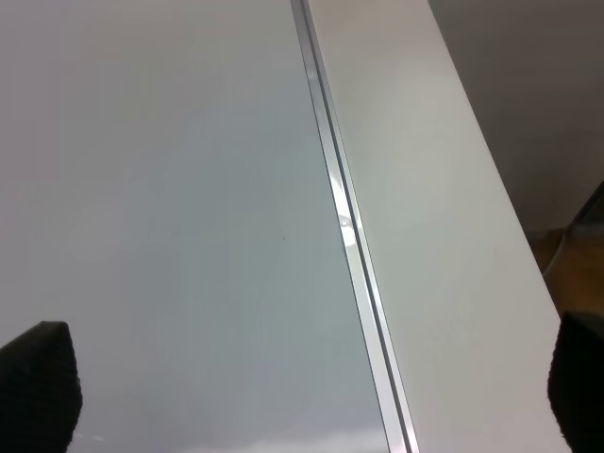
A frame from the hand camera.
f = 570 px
- the point at (473, 25) distance to camera: 80 cm
- range to the point at (322, 292): 41 cm
- the point at (298, 255) camera distance: 43 cm
- the point at (529, 394) depth: 37 cm
- measured distance the point at (322, 292) to the point at (298, 255): 4 cm
